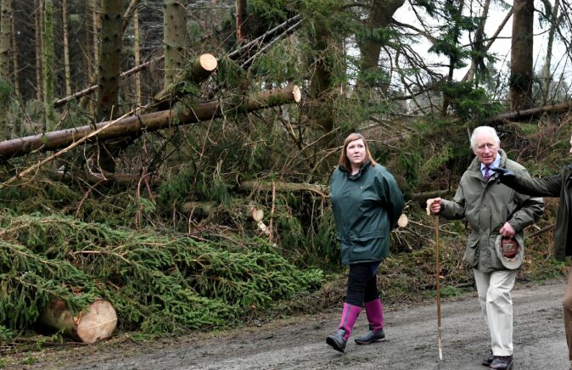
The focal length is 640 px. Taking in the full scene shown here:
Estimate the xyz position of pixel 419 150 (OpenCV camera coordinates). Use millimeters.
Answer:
(2208, -568, 10483)

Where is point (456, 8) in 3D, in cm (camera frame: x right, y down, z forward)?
(306, -319, 1141)

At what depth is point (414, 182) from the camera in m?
10.1

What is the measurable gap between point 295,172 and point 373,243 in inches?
153

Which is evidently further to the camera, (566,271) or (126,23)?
(126,23)

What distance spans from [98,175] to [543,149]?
8429mm

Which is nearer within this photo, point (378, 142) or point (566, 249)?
point (566, 249)

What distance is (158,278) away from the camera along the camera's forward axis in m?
7.19

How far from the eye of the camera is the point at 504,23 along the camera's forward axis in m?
17.2

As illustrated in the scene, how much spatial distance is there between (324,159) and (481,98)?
3.86 meters

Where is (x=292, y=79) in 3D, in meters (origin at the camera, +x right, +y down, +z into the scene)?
(0.10, -1.56, 9.46)

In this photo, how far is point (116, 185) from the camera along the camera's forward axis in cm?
964

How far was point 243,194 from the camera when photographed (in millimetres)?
9382

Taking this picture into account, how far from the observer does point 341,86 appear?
975 centimetres

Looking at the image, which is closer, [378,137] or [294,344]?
[294,344]

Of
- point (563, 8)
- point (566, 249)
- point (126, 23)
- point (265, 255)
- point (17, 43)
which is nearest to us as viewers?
point (566, 249)

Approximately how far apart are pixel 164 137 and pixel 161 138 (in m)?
0.08

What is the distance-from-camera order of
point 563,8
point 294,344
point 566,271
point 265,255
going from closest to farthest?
1. point 294,344
2. point 265,255
3. point 566,271
4. point 563,8

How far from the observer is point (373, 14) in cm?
1158

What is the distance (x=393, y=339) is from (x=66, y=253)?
3.66 m

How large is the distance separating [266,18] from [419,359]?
7.28 metres

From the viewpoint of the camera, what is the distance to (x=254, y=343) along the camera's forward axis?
6269mm

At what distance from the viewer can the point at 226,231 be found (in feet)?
28.2
